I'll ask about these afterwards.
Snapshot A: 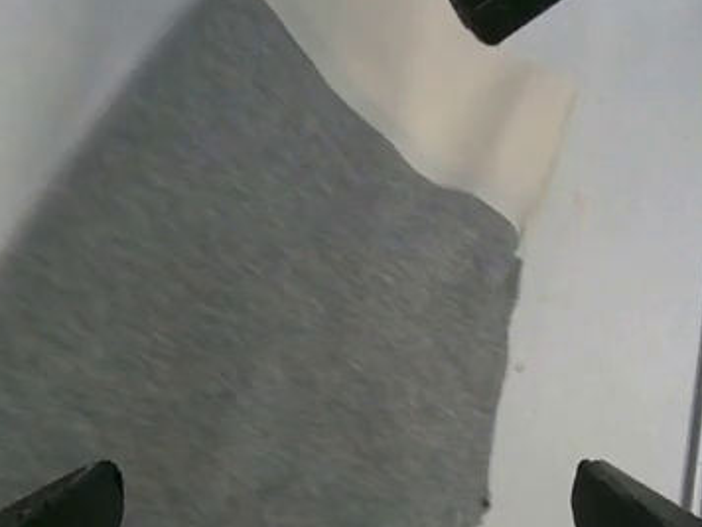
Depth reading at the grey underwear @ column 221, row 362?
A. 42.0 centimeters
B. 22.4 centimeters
B
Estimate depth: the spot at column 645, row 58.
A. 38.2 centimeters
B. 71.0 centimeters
A
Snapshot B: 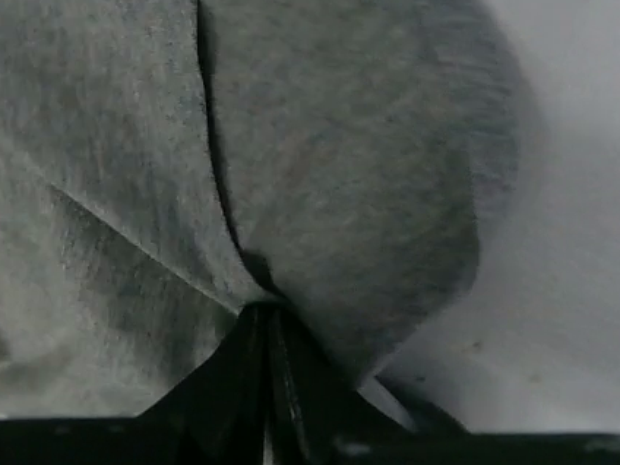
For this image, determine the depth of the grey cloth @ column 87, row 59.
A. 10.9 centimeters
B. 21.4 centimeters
A
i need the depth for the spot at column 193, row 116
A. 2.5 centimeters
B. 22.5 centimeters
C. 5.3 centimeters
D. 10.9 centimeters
D
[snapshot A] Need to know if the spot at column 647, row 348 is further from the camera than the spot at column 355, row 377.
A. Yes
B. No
A
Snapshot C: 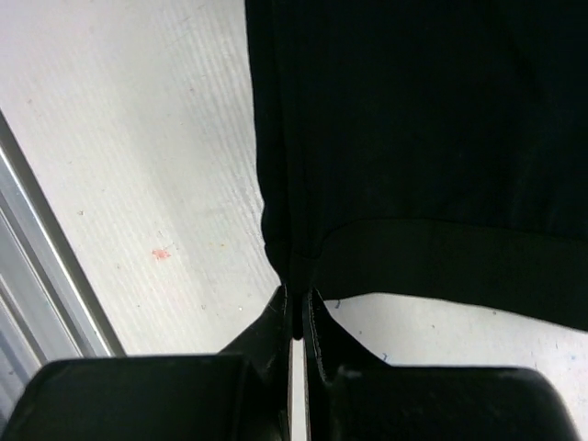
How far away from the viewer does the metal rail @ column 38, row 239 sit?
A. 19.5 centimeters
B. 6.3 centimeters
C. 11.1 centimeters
A
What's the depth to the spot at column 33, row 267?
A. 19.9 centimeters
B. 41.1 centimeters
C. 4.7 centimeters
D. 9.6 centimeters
A
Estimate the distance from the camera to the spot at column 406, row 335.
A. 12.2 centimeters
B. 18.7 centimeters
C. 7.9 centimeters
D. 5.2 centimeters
B
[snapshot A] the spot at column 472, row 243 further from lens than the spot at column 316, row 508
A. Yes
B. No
A
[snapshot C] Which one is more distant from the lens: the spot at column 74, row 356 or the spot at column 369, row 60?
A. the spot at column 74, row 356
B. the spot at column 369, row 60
A
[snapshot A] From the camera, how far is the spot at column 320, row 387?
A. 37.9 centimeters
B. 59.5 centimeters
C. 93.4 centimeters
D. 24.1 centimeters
D
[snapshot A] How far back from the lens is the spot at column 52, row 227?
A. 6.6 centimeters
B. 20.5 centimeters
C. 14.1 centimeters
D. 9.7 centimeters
B
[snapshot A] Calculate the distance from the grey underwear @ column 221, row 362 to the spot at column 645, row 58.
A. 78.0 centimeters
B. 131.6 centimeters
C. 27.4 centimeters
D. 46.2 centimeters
C
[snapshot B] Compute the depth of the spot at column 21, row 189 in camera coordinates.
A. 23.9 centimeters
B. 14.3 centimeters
B
